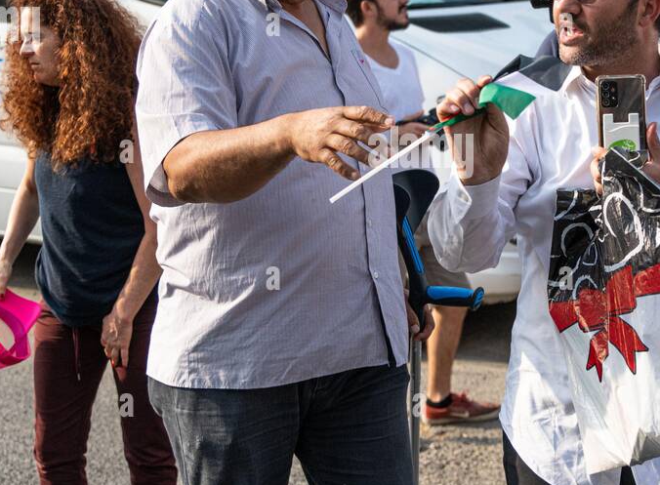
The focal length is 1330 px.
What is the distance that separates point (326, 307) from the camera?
3.00 meters

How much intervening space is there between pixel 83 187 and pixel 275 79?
1161mm

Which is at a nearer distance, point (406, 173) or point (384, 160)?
point (384, 160)

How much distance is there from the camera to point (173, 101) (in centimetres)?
282

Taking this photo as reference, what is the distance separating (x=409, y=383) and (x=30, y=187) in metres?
1.64

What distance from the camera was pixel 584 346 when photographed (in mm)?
2630

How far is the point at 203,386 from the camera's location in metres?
2.98

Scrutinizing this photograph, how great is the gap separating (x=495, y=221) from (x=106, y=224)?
1623mm

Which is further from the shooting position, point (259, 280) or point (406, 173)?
point (406, 173)

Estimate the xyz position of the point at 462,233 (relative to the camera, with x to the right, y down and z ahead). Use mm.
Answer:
(267, -18, 2680)

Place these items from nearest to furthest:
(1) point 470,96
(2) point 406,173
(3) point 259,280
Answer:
1. (1) point 470,96
2. (3) point 259,280
3. (2) point 406,173

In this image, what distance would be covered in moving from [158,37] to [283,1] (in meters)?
0.34

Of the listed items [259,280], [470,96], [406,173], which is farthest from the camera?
[406,173]

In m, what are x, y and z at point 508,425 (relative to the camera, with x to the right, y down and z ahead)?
(0.38, 0.39, 2.83)

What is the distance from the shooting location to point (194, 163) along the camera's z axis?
2699mm

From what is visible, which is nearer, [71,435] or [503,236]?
[503,236]

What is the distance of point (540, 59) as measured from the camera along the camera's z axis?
3.02 m

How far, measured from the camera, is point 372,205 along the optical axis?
3116 millimetres

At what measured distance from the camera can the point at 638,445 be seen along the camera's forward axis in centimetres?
250

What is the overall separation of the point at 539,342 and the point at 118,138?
5.42 ft

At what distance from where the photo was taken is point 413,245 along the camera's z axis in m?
3.55

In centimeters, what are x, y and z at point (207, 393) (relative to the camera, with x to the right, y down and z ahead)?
(-27, 33, 299)

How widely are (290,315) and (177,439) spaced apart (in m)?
0.41
